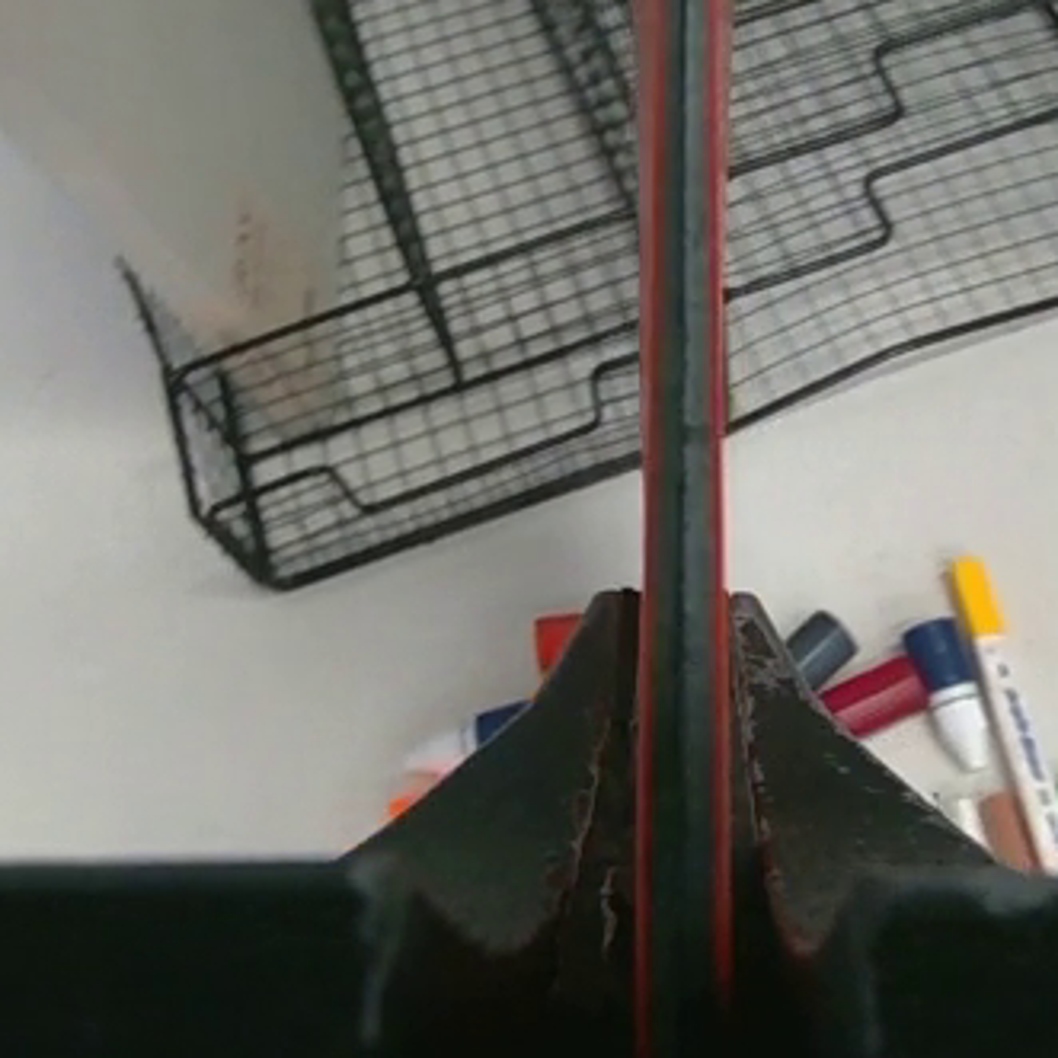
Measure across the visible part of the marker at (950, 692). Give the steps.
Actual size ~ 5.1 cm
Edges: (927, 625), (977, 770)
Apparent size = sqrt((977 - 927)**2 + (770 - 625)**2) = 153 px
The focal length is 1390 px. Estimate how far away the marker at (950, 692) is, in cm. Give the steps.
Distance = focal length * actual size / apparent size = 1390 * 5.1 / 153 = 46.3 cm
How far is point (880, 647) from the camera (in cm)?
49.4
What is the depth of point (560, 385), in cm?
55.5
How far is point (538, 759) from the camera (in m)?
0.094
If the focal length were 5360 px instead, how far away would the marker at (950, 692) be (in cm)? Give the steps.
Distance = focal length * actual size / apparent size = 5360 * 5.1 / 153 = 178.7 cm
